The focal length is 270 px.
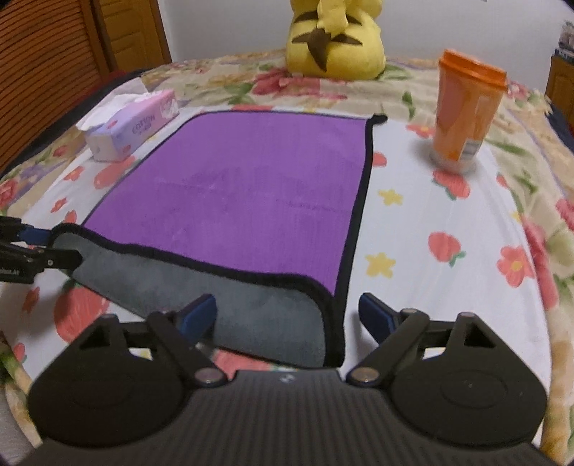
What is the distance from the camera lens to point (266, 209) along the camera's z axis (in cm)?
23.4

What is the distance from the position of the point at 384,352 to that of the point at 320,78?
1.908 ft

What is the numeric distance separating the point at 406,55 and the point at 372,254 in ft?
4.977

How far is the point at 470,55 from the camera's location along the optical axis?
0.969 meters

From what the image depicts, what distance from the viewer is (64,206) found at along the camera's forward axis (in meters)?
0.281

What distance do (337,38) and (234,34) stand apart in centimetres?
130.7

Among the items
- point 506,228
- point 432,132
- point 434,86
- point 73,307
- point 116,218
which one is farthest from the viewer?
point 434,86

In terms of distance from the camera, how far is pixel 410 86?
48.4 centimetres

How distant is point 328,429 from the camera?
0.039m

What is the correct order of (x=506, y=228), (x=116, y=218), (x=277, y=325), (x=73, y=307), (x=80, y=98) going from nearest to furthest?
(x=277, y=325)
(x=73, y=307)
(x=506, y=228)
(x=116, y=218)
(x=80, y=98)

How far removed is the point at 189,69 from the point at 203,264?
83.1cm

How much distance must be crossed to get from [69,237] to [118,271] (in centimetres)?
8.9

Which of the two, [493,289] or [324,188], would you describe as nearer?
[493,289]

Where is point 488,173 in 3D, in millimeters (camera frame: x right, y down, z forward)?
(250, -78, 258)

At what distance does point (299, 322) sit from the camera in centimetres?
14.2

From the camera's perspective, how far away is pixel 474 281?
0.171 meters

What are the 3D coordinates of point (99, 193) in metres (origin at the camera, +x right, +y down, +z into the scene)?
(-0.255, -0.057, 0.287)

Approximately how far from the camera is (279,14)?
1.147m

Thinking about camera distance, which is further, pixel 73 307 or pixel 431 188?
pixel 431 188

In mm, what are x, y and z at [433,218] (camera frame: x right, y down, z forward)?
(131, -16, 218)

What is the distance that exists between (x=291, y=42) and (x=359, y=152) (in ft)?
1.323

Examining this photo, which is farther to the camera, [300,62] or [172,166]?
[300,62]

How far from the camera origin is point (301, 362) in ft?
0.441
